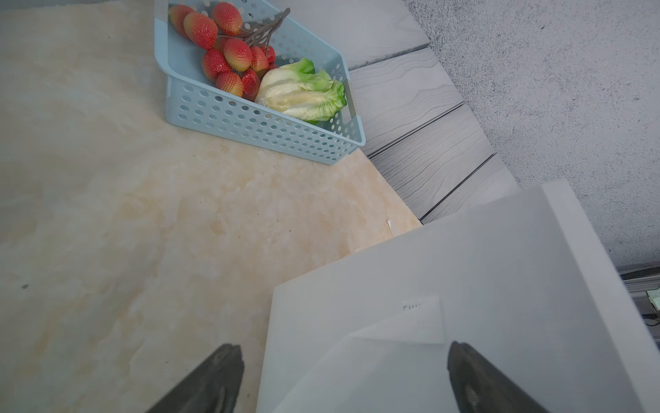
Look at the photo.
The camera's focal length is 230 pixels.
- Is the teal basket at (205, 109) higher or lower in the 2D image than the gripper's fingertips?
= higher
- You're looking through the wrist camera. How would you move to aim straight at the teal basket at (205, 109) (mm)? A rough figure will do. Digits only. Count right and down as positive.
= [-147, -72]
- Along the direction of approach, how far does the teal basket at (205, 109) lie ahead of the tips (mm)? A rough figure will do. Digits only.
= 218
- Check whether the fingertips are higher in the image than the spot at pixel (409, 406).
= yes
